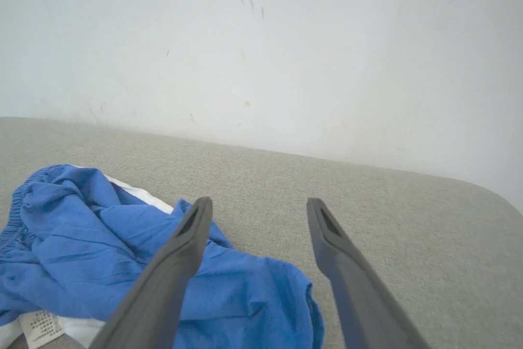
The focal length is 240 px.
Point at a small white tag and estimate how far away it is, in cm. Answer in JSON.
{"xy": [39, 323], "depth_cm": 17.8}
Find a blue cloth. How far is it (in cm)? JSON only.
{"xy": [76, 245], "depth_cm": 19.1}
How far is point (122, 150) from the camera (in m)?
0.382
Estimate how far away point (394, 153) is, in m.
0.468
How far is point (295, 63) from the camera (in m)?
0.408
